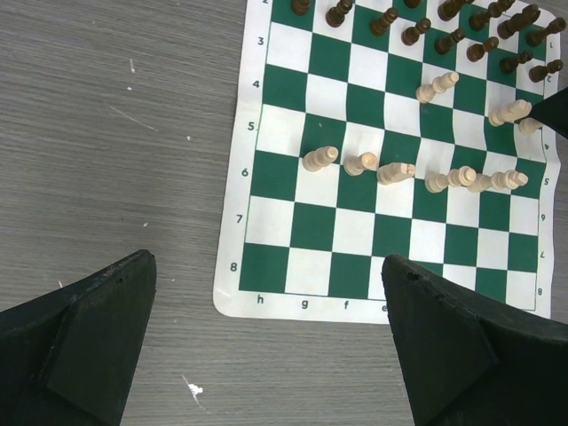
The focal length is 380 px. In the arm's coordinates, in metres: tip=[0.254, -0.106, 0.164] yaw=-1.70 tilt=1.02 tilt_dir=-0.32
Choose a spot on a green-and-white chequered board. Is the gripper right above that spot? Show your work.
Green-and-white chequered board: pixel (314, 225)
Spot straight below the gripper: (212, 261)
Error right in the picture ≈ 0.082 m
Error up in the picture ≈ 0.029 m
Picture right, in the arm's axes = (cos(yaw), sin(yaw)) = (cos(-1.70), sin(-1.70)) = (-0.129, -0.992)
Picture up, in the arm's axes = (-sin(yaw), cos(yaw)) = (0.992, -0.129)
Move = error right × picture right + error up × picture up = 0.082 × (-0.129, -0.992) + 0.029 × (0.992, -0.129) = (0.018, -0.085) m
New position = tip + move = (0.254, -0.106) + (0.018, -0.085) = (0.272, -0.191) m
Distance to move = √(0.018² + (-0.085)²) = 0.087 m
Lined up (within 0.02 m)? 0.087 ≥ 0.02, so no
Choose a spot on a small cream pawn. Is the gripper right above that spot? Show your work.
Small cream pawn: pixel (319, 157)
Spot straight below the gripper: (212, 261)
Error right in the picture ≈ 0.075 m
Error up in the picture ≈ 0.077 m
Picture right, in the arm's axes = (cos(yaw), sin(yaw)) = (cos(-1.70), sin(-1.70)) = (-0.129, -0.992)
Picture up, in the arm's axes = (-sin(yaw), cos(yaw)) = (0.992, -0.129)
Move = error right × picture right + error up × picture up = 0.075 × (-0.129, -0.992) + 0.077 × (0.992, -0.129) = (0.067, -0.084) m
New position = tip + move = (0.254, -0.106) + (0.067, -0.084) = (0.321, -0.190) m
Distance to move = √(0.067² + (-0.084)²) = 0.107 m
Lined up (within 0.02 m)? 0.107 ≥ 0.02, so no
